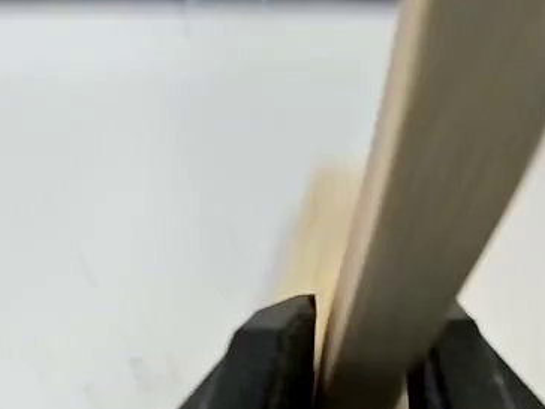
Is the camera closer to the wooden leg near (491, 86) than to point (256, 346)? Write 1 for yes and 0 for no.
1

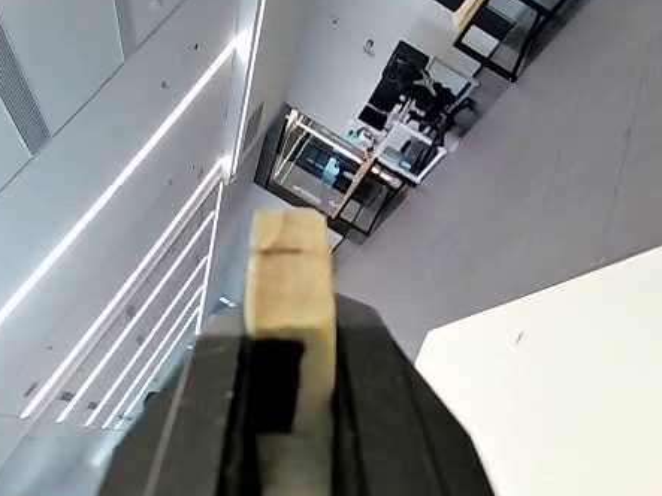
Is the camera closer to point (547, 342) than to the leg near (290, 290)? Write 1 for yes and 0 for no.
0

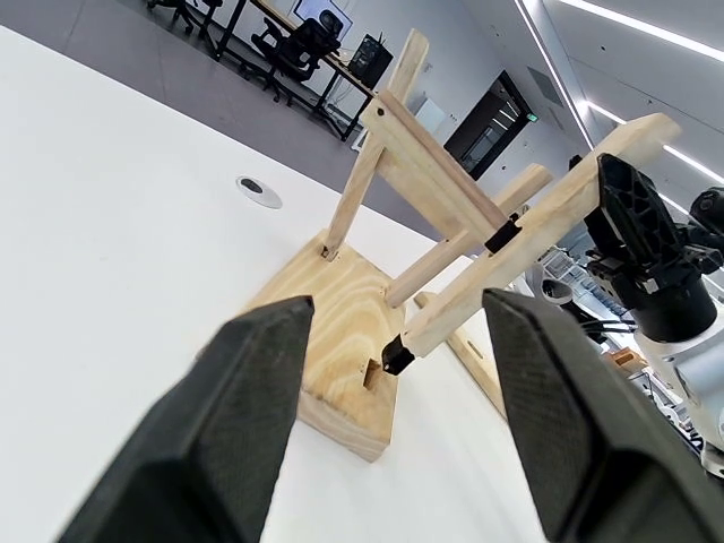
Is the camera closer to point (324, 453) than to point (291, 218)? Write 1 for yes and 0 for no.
1

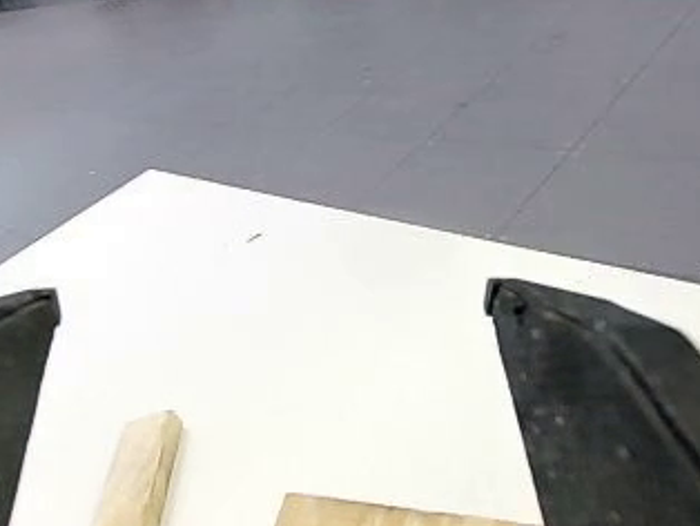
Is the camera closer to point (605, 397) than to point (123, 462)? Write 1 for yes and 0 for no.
1

